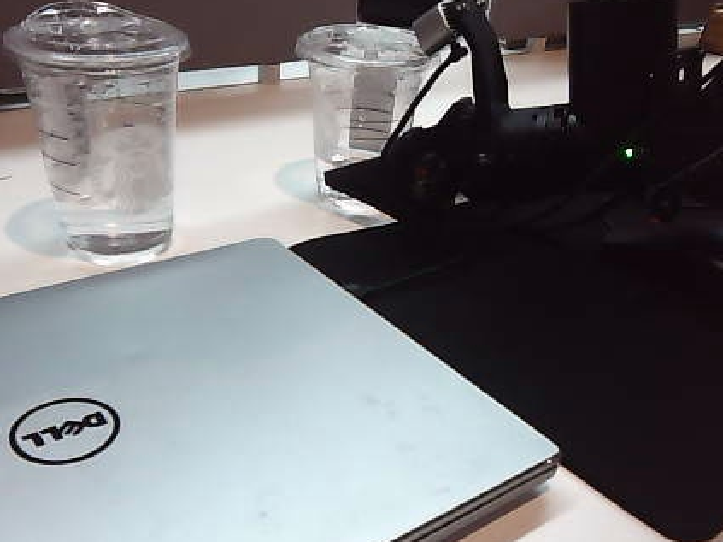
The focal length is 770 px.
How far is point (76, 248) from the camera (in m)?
0.468
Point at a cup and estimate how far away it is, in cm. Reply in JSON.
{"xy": [96, 62], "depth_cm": 39.4}
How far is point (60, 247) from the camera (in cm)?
48.4
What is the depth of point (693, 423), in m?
0.367
